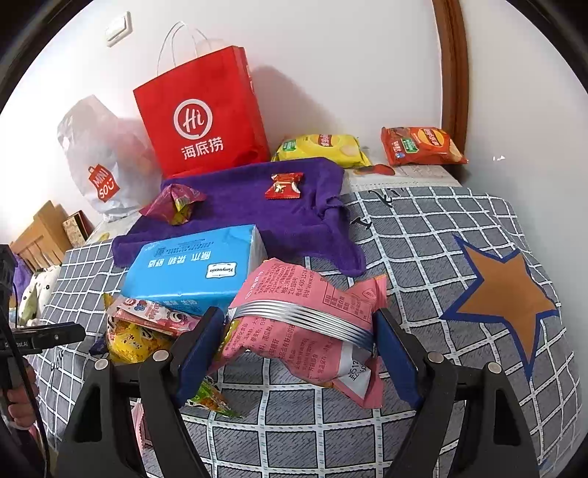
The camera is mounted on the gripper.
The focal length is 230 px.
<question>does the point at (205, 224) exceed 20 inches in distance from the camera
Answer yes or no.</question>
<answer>no</answer>
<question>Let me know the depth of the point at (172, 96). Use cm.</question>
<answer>30.0 centimeters</answer>
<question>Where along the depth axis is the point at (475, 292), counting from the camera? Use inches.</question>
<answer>7.1 inches</answer>
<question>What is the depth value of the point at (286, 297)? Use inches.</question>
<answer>3.7 inches</answer>
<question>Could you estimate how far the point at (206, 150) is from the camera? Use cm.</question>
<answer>38.7 centimeters</answer>
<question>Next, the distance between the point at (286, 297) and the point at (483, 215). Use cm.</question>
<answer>34.9 centimeters</answer>
